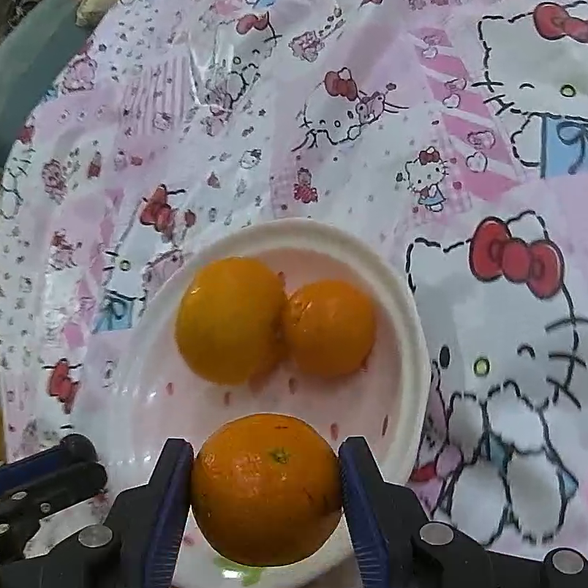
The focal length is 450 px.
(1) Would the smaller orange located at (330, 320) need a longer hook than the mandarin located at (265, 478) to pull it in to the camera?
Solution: yes
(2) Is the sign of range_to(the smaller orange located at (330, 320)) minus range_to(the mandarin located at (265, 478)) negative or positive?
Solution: positive
